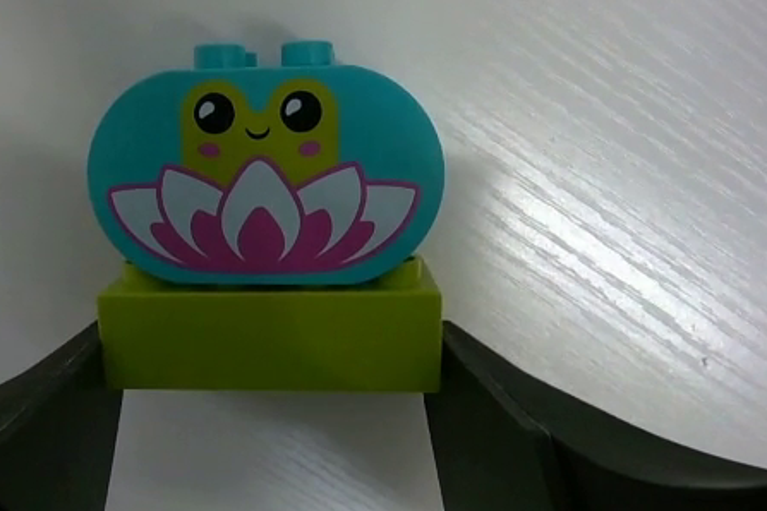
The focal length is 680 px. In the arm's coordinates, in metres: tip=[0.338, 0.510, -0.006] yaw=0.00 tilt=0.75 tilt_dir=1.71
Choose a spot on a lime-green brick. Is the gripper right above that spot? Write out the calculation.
Lime-green brick: pixel (172, 336)
Where the gripper would land: (272, 336)
Error right in the image ≈ -0.015 m
Error up in the image ≈ 0.006 m
Image right, in the arm's axes = (cos(yaw), sin(yaw)) = (cos(0.00), sin(0.00)) = (1.000, 0.000)
Image up, in the arm's axes = (-sin(yaw), cos(yaw)) = (0.000, 1.000)
Move = error right * image right + error up * image up = -0.015 * (1.000, 0.000) + 0.006 * (0.000, 1.000) = (-0.015, 0.006) m
Goal = tip + move = (0.338, 0.510) + (-0.015, 0.006) = (0.323, 0.516) m
Distance to move = sqrt((-0.015)^2 + 0.006^2) = 0.016 m
Lined up (within 0.02 m)? 0.016 < 0.02, so yes
